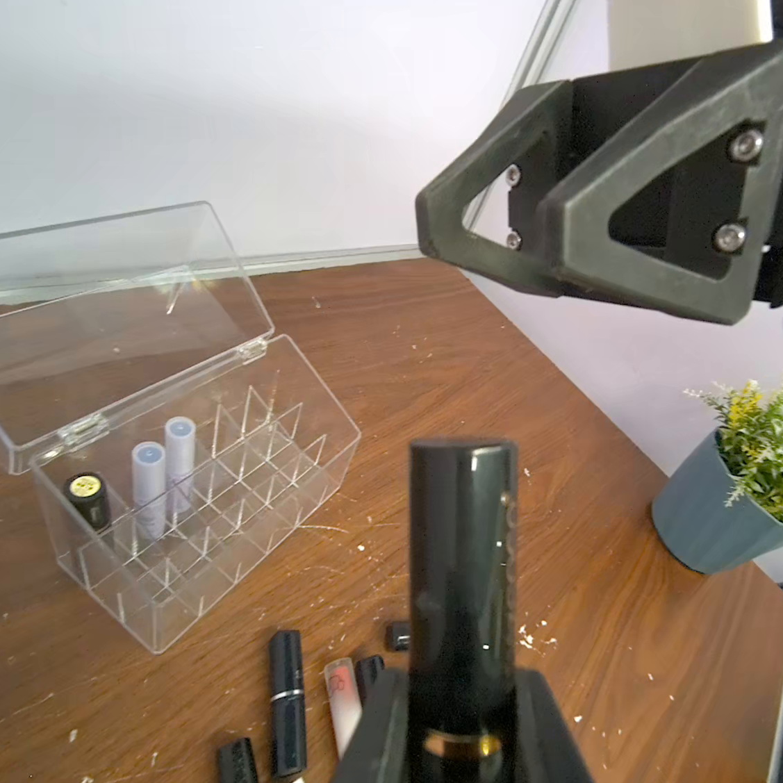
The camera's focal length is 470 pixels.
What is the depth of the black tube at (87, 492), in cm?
25.1
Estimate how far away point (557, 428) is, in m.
0.61
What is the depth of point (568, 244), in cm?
10.4
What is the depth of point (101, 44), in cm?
36.2
